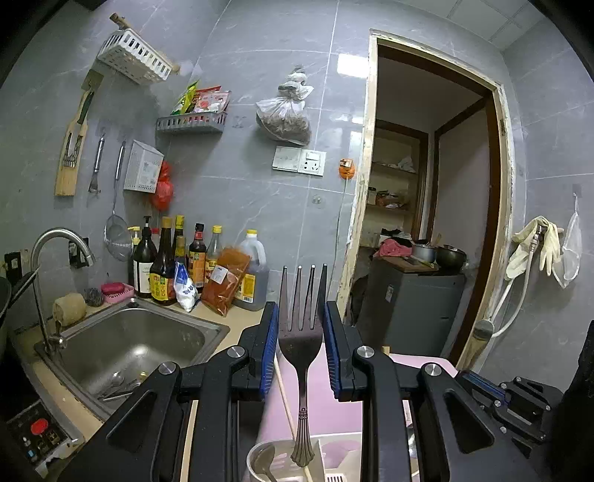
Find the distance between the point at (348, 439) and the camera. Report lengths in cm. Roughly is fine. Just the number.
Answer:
17
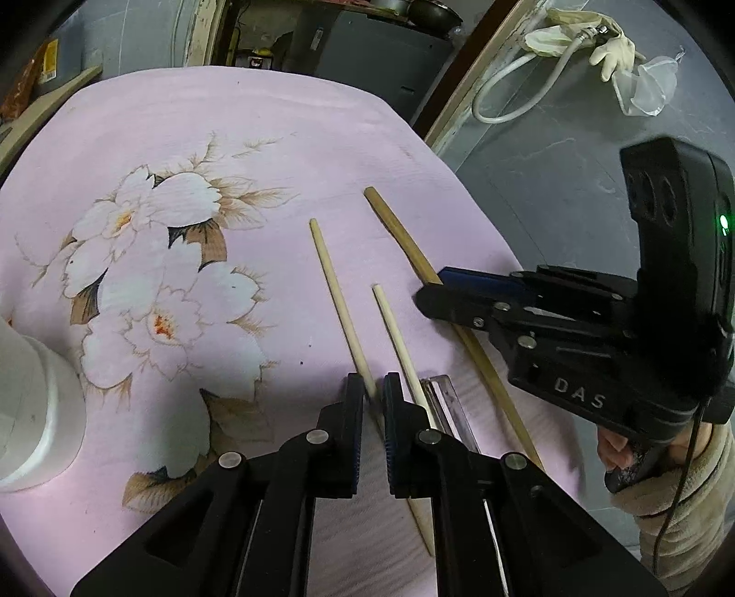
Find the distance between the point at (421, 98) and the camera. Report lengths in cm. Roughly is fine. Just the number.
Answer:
93
